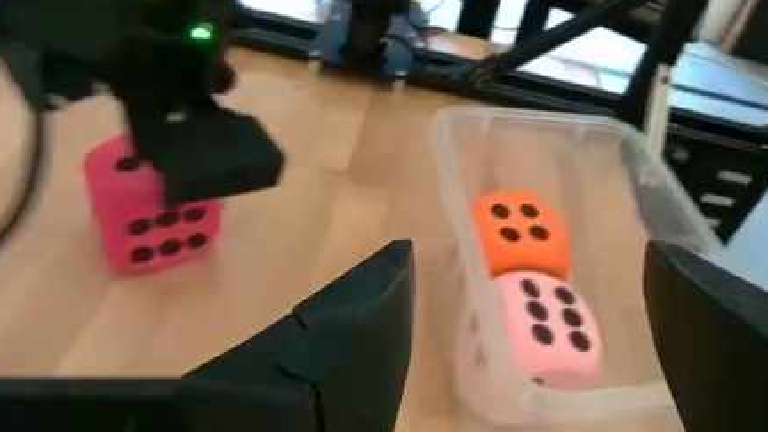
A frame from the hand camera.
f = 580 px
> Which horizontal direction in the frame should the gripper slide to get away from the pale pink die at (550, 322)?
left
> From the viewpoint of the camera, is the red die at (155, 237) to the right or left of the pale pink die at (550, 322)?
left
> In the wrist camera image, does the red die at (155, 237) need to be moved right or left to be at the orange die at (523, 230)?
right
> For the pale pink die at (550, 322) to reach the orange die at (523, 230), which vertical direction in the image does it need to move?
up
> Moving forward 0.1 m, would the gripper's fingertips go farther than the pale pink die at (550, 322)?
no
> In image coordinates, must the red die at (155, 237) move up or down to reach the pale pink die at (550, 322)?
down
